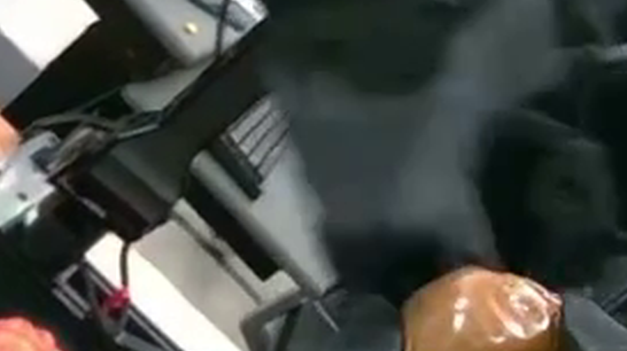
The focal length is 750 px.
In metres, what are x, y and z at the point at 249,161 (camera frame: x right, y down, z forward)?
(-0.083, -0.018, 1.021)

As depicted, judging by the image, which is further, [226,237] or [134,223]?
[226,237]

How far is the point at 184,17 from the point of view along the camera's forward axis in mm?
1010

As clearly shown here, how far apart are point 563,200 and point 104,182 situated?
1.551ft

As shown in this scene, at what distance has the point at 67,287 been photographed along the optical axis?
0.653 metres

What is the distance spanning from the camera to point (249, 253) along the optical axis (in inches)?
39.92

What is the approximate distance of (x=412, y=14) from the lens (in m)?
0.149

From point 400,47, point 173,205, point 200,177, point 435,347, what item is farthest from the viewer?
point 200,177

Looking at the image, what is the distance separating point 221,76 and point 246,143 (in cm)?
47.4

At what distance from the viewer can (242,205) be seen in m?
1.002

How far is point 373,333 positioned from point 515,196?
94mm

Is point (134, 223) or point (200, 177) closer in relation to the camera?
point (134, 223)

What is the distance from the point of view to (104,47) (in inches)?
38.02

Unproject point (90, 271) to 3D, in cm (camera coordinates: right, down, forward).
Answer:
(-19.0, 8.4, 66.8)

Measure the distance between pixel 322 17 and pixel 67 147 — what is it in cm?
63.3

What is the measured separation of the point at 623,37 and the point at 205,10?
921 mm

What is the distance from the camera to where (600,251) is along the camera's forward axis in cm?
17.7

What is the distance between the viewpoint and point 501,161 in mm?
173

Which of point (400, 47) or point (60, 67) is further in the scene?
point (60, 67)

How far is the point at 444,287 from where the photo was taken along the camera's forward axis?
3.86 inches

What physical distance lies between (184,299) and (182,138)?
10.06 inches

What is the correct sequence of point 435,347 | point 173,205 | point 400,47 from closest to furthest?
point 435,347 → point 400,47 → point 173,205

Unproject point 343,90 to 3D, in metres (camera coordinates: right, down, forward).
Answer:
(0.006, -0.017, 0.149)
